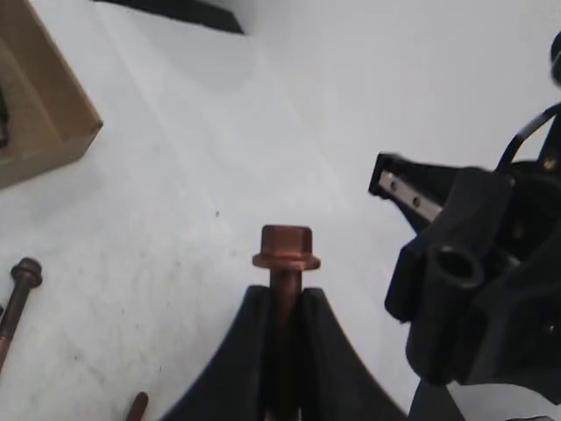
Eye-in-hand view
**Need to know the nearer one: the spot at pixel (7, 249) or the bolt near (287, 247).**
The bolt near (287, 247)

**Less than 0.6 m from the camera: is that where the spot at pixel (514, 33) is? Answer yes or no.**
Yes

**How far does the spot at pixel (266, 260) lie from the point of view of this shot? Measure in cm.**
11.2 cm

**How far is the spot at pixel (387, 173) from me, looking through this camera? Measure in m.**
0.209 m

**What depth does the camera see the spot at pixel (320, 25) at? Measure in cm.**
55.5 cm

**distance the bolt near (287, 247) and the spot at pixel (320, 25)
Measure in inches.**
19.6 in

